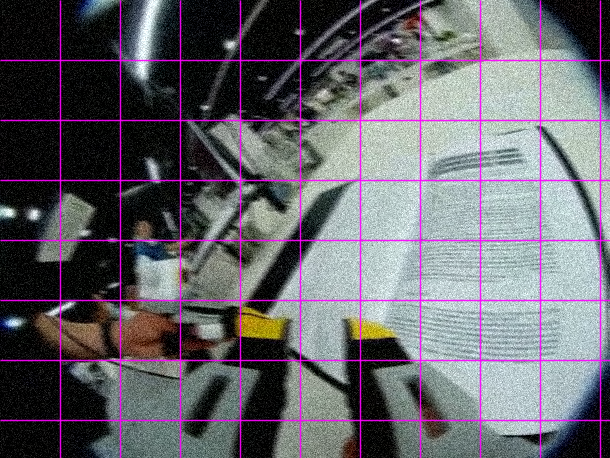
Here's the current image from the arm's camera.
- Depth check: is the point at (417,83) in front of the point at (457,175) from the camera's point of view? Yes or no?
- No
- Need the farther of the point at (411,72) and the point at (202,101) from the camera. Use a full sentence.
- For the point at (411,72) versus the point at (202,101), the deeper object is the point at (202,101).
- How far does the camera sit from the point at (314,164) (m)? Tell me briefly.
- The point at (314,164) is at a depth of 3.15 m.
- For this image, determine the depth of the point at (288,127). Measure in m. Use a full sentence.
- The distance from the camera to the point at (288,127) is 4.97 m.
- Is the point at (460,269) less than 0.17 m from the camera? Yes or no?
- Yes
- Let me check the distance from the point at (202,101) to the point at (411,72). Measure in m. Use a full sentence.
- Measured point to point, the point at (202,101) and the point at (411,72) are 3.59 m apart.
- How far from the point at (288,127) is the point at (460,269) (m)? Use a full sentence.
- From the point at (460,269) to the point at (288,127) it is 5.73 m.
